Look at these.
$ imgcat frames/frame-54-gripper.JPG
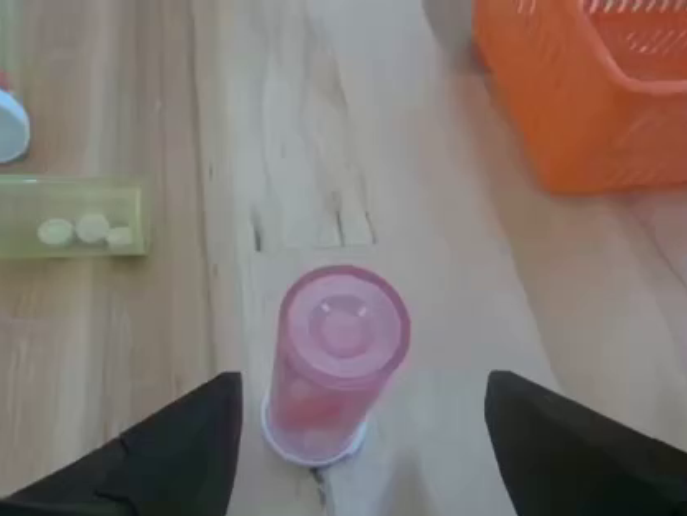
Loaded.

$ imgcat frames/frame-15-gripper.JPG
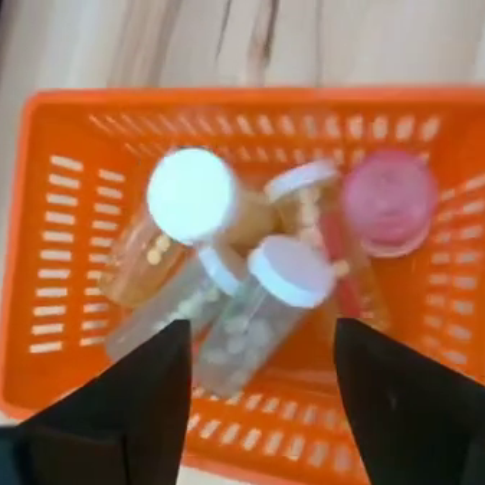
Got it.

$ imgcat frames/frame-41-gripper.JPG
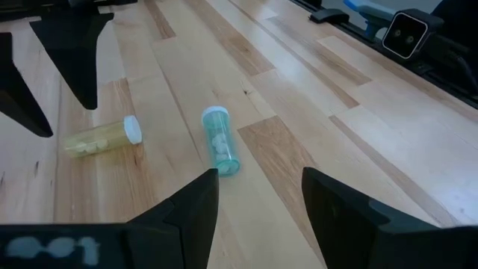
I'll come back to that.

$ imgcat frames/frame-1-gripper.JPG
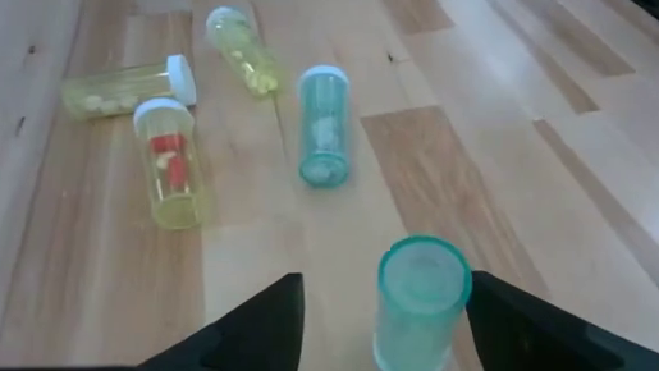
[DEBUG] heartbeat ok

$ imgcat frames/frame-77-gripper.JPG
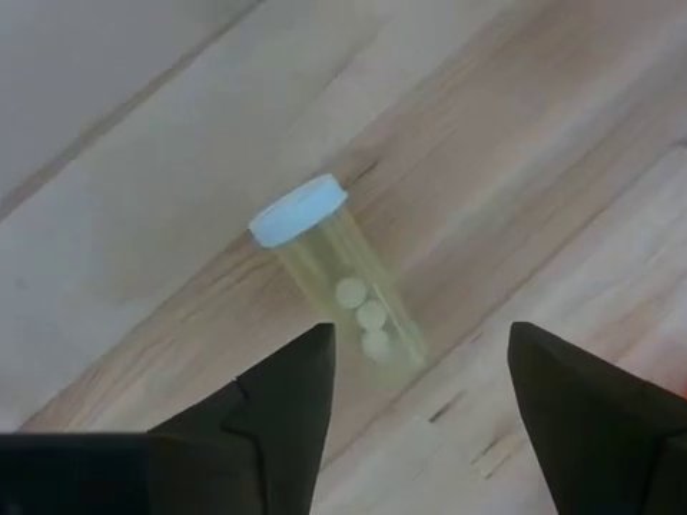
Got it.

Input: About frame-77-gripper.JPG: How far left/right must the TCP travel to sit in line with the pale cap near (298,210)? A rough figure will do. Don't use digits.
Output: left: thirty-one millimetres
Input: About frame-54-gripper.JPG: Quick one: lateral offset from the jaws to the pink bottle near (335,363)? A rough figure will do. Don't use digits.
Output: left: seven millimetres
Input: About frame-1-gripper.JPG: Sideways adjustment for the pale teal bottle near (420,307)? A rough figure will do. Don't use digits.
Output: right: six millimetres
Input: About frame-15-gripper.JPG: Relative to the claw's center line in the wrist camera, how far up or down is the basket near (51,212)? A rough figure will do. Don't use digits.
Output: up: fifteen millimetres
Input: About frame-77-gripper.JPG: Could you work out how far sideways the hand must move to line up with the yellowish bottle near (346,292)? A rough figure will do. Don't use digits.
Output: left: twenty-one millimetres
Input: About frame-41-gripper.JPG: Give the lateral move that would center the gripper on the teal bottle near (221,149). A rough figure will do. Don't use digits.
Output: left: twenty-seven millimetres
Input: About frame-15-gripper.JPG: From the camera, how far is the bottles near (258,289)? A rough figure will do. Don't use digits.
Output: one hundred thirty-eight millimetres
